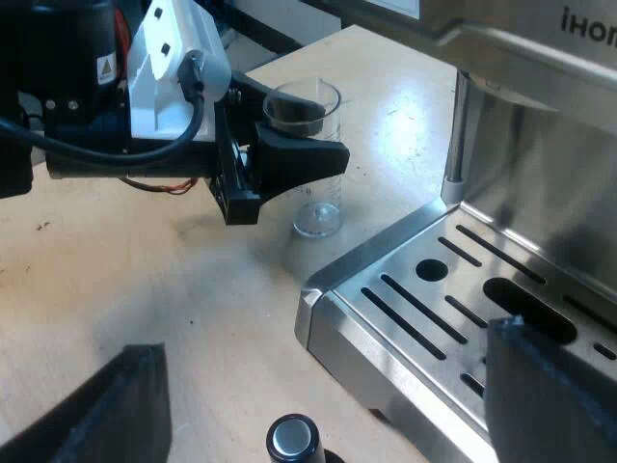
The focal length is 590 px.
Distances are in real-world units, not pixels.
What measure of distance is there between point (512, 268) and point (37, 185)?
446 mm

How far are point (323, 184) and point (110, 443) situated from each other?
0.349 meters

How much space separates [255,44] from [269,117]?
230.7 centimetres

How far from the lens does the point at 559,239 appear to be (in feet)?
1.109

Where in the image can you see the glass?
(318, 207)

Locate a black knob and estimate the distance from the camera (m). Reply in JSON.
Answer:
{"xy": [291, 440], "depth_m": 0.272}

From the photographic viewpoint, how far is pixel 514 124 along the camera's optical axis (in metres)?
0.320

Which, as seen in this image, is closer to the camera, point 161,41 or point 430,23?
point 430,23

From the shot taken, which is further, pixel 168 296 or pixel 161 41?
pixel 168 296

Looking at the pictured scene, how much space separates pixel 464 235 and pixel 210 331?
0.185 m

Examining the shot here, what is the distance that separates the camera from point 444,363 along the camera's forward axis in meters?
0.308

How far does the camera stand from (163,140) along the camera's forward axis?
34.7 centimetres

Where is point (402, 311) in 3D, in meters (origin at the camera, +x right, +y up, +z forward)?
(0.049, -0.039, 0.335)

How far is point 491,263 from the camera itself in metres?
0.354

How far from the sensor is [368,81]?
63.7cm

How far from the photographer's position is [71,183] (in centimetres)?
56.3

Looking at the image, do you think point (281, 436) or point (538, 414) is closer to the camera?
point (538, 414)

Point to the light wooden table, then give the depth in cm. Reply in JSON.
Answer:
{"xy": [146, 280], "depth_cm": 45.7}

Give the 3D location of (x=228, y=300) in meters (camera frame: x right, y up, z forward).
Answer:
(-0.065, -0.043, 0.432)

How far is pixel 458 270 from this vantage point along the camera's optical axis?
353mm
